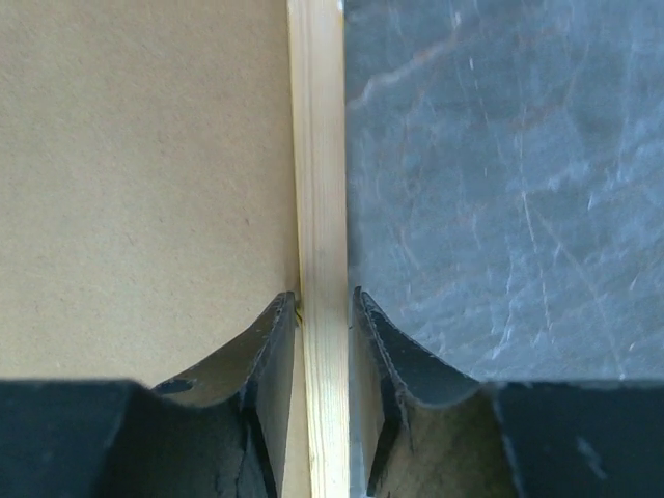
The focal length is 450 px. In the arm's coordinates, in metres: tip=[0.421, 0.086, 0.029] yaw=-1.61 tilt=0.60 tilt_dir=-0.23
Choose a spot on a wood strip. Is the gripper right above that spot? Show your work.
Wood strip: at (322, 223)
Where the gripper would land: (318, 286)
Offset right in the picture ≈ 0.001 m
Offset up in the picture ≈ 0.023 m
Picture right, in the arm's axes = (cos(yaw), sin(yaw)) = (cos(-1.61), sin(-1.61)) = (-0.039, -0.999)
Picture up, in the arm's axes = (-sin(yaw), cos(yaw)) = (0.999, -0.039)
Move = offset right * picture right + offset up * picture up = 0.001 * (-0.039, -0.999) + 0.023 * (0.999, -0.039) = (0.023, -0.002) m
Goal = tip + move = (0.421, 0.086) + (0.023, -0.002) = (0.444, 0.084) m
Distance to move = sqrt(0.023^2 + (-0.002)^2) = 0.023 m
Lined up (within 0.02 m)? 0.023 >= 0.02, so no
